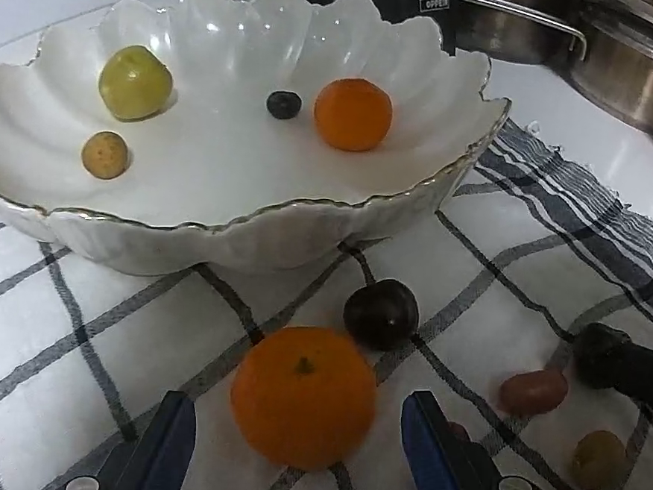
For the reddish date at (533, 390) to reach the white scalloped bowl at (378, 217), which vertical direction in the image does it need to move? Format: JSON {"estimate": "up"}
Would getting the reddish date at (533, 390) to the orange at (352, 114) involve moving it closer to the camera or farther from the camera? Format: JSON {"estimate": "farther"}
On screen, must the green fruit at (136, 83) move down or up to reach the reddish date at (533, 390)? Format: JSON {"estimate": "down"}
I'm curious, is the dark plum at (382, 315) narrower than 0.06 m? Format: JSON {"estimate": true}
Someone wants to drag the orange at (352, 114) to the green fruit at (136, 83). Do they drag it right or left in the picture? Format: JSON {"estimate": "left"}
Which horizontal direction in the frame leads the small yellow fruit at (598, 459) to the white scalloped bowl at (378, 217)? Format: JSON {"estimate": "left"}
Which is it in the photo: is the dark berry at (285, 105) to the left or to the right of the reddish date at (533, 390)? Format: JSON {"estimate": "left"}
Which way, left or right, should the dark plum at (382, 315) be dragged across the image to reach the reddish date at (533, 390)? Format: JSON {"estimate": "right"}
